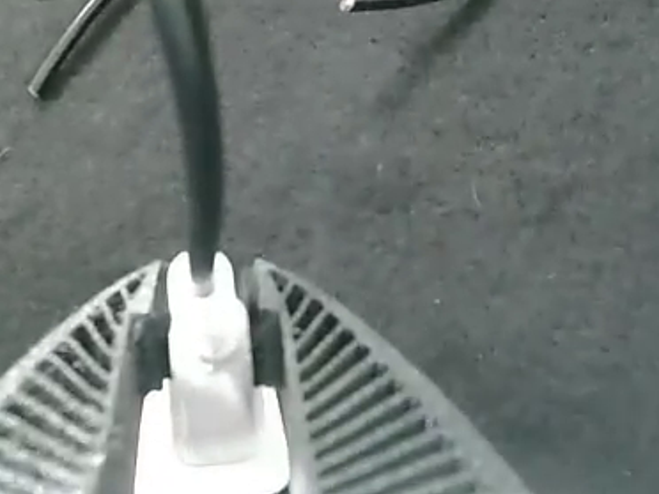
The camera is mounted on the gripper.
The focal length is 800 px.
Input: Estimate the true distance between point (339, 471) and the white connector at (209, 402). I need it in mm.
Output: 37
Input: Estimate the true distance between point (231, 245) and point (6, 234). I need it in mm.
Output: 52
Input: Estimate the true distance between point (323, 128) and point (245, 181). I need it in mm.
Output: 21
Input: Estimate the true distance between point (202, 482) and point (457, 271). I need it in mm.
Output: 64
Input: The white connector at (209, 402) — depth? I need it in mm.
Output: 124
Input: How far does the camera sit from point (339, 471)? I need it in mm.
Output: 92
